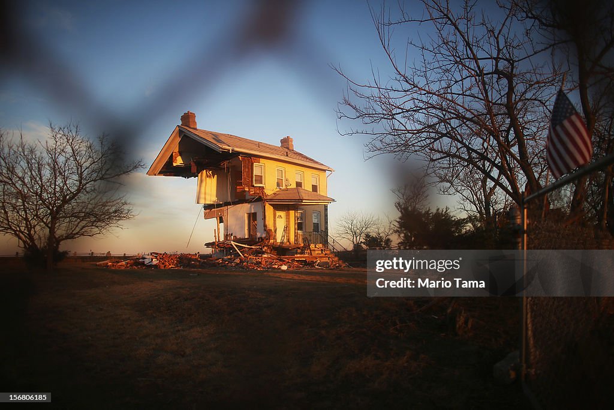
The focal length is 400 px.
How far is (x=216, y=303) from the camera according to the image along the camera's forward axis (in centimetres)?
774

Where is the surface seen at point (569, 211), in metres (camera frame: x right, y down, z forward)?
(3.96, 0.09, 6.00)

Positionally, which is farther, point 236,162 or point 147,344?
point 236,162

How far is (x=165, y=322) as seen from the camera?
679 cm

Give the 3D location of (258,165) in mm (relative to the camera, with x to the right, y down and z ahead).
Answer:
(-2600, -2099, 21453)

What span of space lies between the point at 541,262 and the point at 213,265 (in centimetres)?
1575

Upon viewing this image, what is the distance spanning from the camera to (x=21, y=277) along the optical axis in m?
9.99

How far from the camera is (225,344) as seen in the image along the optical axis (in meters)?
5.71

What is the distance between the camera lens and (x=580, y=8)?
532 cm

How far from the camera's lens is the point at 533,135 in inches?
295

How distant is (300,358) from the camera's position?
5.13m

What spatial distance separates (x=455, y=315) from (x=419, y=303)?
1.11 m

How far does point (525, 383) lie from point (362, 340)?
2.17 meters

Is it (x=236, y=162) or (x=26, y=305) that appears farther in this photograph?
(x=236, y=162)

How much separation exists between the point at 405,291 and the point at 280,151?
18.2m

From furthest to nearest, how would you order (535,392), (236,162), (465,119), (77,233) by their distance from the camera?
(236,162) → (77,233) → (465,119) → (535,392)

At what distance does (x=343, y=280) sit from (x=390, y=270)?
157 centimetres

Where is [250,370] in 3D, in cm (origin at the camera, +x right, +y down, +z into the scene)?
(-68, 199, 480)

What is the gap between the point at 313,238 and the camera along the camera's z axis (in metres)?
23.6

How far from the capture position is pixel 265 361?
16.7ft

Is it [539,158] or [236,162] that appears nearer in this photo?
[539,158]

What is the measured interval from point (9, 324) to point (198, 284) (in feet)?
14.7

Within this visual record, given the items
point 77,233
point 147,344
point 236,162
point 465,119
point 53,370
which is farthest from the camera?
point 236,162
